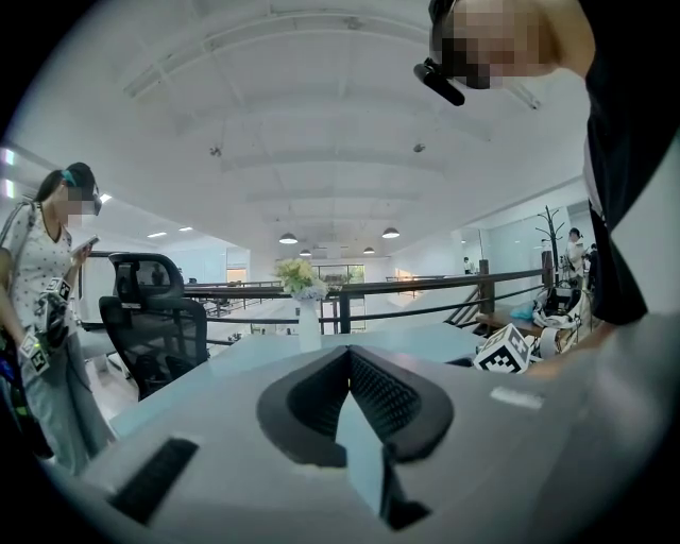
From where the picture was taken, pixel <358, 138> is about 2.5 metres away.
The vector from pixel <231, 219> to pixel <316, 242> has a length of 3.2 metres.
Given pixel <377, 249> and pixel <231, 219>, the farther one from the lens is pixel <377, 249>.
Of the pair pixel <389, 367> and pixel <414, 145>, the one farther out is pixel <414, 145>.
In camera coordinates, pixel <316, 242> has a depth of 6.2 metres.
The distance from the camera to pixel <299, 247> comes out to 6.3 metres.
